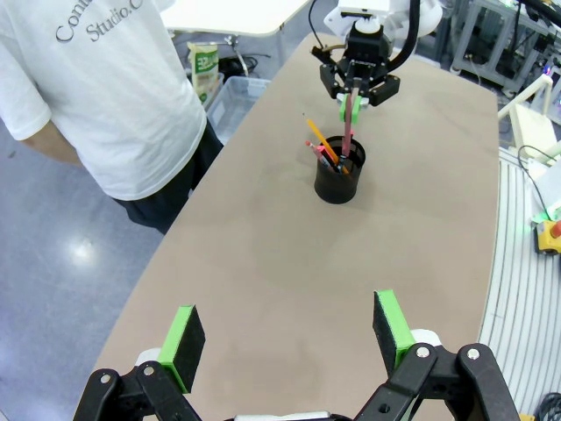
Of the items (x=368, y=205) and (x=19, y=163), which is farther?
(x=19, y=163)

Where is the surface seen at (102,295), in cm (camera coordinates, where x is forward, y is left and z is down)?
(148.2, 96.1, 42.2)

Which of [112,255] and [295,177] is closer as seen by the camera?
[295,177]

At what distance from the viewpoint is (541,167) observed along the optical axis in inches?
30.97

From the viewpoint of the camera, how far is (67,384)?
125.1 centimetres

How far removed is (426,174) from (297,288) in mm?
361

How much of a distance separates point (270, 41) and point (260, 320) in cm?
247.6

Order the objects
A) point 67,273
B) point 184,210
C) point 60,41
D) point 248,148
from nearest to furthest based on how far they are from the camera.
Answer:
point 60,41
point 184,210
point 248,148
point 67,273

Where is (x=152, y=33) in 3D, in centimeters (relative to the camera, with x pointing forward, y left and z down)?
(55.8, 27.2, -38.7)

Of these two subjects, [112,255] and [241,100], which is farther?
[241,100]

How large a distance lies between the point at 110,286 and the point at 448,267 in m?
1.59

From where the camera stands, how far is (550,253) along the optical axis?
0.65 meters

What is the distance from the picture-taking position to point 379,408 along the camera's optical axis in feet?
0.24

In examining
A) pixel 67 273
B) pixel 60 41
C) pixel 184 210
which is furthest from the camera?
pixel 67 273

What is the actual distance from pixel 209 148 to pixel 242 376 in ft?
2.19

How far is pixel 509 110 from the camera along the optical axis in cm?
105.4

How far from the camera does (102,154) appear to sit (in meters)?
0.63

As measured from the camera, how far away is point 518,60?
1.92 meters

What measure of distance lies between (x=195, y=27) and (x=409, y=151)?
2.710 ft

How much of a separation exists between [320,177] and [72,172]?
6.711 ft

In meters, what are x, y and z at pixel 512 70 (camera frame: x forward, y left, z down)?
(1.879, -1.860, -1.174)

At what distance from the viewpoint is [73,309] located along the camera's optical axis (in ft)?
4.74

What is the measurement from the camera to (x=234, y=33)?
0.91 metres
